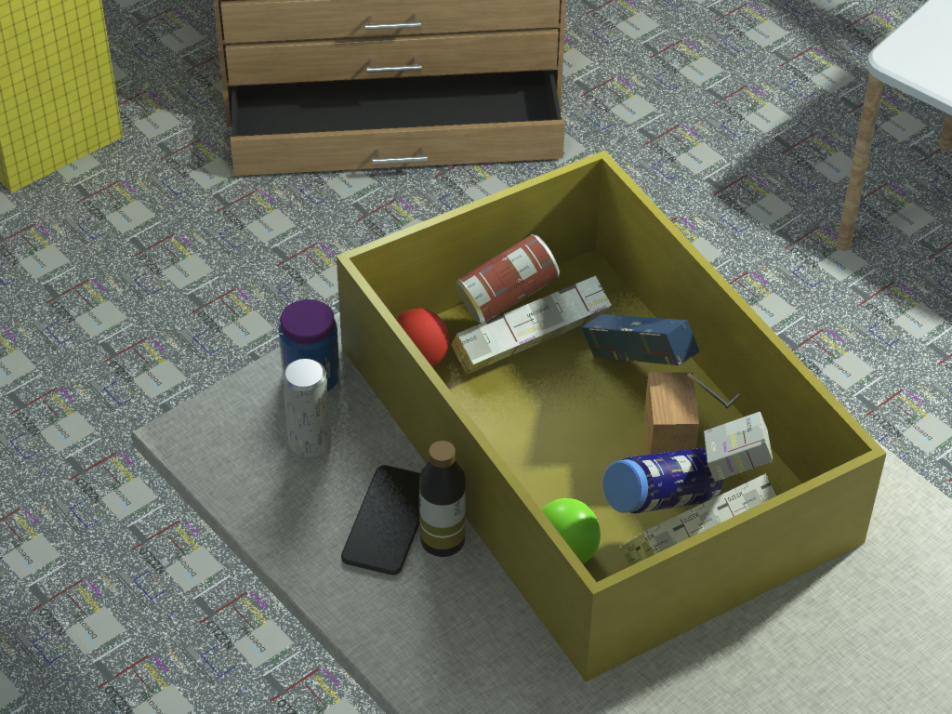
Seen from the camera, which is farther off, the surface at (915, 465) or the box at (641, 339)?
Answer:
The farther one is the surface at (915, 465).
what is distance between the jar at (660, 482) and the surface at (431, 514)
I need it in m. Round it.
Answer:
0.3 metres
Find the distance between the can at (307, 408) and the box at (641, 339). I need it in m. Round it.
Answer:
Looks like 0.4 metres.
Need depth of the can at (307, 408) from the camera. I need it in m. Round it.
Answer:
Close to 2.5 metres.
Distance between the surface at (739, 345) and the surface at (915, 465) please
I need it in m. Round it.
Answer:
The distance is about 1.2 metres.
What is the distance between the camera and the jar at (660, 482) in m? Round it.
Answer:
The depth is 2.3 metres.
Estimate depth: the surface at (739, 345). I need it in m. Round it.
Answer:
The surface at (739, 345) sits about 2.5 metres away.
